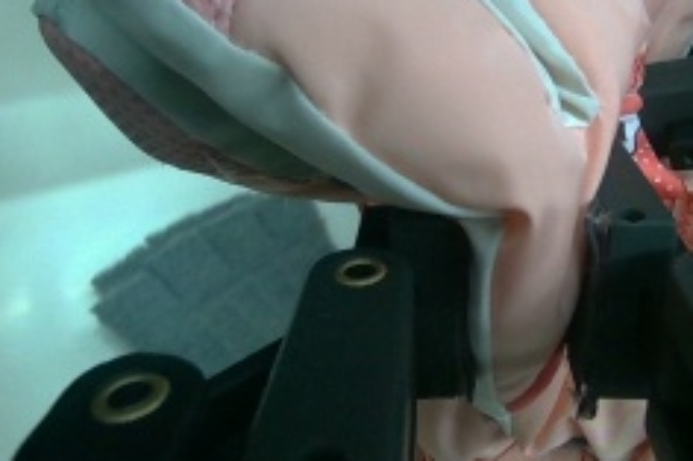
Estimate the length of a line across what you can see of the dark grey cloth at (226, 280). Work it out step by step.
Actual size ≈ 9.5 cm
Edge pixels: (120, 338), (324, 227)
Size in pixels = sqrt((324 - 120)^2 + (338 - 227)^2) = 232 px
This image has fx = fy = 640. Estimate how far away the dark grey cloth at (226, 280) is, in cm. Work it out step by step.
Depth = focal length * actual size / size in pixels = 640 * 9.5 / 232 = 26.2 cm
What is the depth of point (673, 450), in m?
0.075
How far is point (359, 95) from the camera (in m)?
0.073
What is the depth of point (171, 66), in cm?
7.3
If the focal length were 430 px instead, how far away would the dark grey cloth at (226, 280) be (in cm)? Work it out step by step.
Depth = focal length * actual size / size in pixels = 430 * 9.5 / 232 = 17.6 cm
